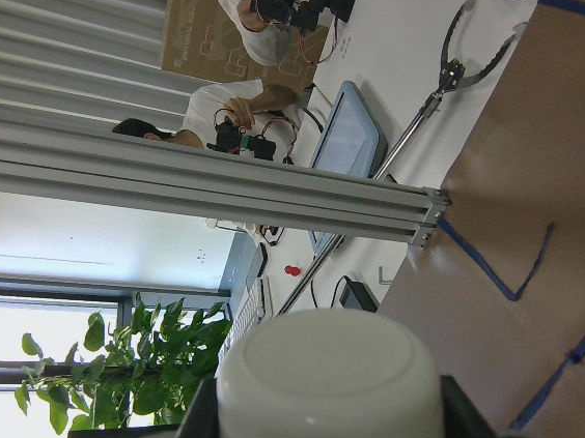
Could you estimate how far the point at (345, 300) is from the camera (cm)? Digits only.
84.1
How far into the scene is the point at (341, 272), counting from the camera (cm)? Digits only.
92.4
Is the point at (358, 298) nearer than 58 cm to the camera or not?
no
Order the point at (471, 158) and the point at (562, 231) by distance to the camera: which is closest?
point at (562, 231)
